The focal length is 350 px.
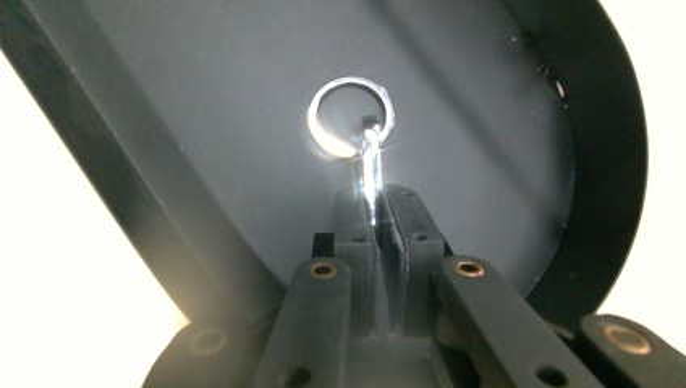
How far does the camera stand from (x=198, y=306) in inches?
3.73

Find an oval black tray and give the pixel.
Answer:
(597,122)

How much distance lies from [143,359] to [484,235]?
0.129 metres

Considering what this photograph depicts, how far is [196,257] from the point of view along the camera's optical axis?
0.403ft

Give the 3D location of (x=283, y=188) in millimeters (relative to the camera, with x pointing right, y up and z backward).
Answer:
(-21, 2, -127)

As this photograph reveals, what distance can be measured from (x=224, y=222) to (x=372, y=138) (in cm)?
6.1

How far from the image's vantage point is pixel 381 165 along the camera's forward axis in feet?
0.422

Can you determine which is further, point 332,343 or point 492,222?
point 492,222

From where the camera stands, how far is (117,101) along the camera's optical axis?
0.410ft

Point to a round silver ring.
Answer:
(348, 118)

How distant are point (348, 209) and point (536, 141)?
3.36 inches

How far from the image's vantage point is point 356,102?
5.09 inches

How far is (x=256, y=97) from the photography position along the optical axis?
127 mm

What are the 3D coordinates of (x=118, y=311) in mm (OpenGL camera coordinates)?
(-77, -41, -121)

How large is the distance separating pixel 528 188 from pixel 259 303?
105 mm

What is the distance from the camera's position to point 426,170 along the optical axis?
130mm

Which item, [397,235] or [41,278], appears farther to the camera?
[41,278]

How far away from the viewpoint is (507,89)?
0.133m

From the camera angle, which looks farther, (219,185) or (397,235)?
(219,185)
